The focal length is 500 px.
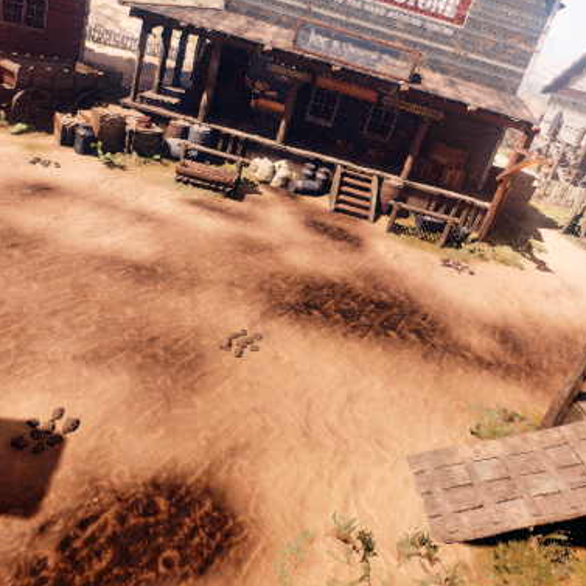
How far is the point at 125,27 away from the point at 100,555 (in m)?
37.0

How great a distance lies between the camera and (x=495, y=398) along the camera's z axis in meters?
8.12

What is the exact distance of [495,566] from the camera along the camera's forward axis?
18.0 feet

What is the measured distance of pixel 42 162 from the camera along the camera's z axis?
440 inches

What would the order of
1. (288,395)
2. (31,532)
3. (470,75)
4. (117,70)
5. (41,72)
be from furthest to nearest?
(117,70), (470,75), (41,72), (288,395), (31,532)

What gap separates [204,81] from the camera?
1493 centimetres

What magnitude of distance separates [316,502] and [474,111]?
461 inches

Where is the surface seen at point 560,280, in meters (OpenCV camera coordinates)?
(7.43, -0.44, 13.87)

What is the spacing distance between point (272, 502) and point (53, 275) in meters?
4.76

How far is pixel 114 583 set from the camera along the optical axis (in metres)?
4.45

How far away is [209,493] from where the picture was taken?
5.36 metres

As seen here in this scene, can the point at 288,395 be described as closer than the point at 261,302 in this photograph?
Yes

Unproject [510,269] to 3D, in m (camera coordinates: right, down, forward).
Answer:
(5.94, -0.72, 13.59)

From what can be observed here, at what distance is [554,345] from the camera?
10286 mm

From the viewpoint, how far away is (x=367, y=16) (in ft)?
47.0

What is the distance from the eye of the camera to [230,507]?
17.4ft

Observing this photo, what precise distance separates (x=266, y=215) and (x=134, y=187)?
322cm

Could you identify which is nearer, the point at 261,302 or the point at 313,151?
the point at 261,302

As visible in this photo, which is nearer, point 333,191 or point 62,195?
point 62,195

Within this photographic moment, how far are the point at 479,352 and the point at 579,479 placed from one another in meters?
3.50

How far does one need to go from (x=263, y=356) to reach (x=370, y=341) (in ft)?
6.82

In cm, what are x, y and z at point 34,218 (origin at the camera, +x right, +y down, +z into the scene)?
(-472, -142, 903)

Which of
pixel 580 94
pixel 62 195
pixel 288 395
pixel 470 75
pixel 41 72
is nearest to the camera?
pixel 288 395
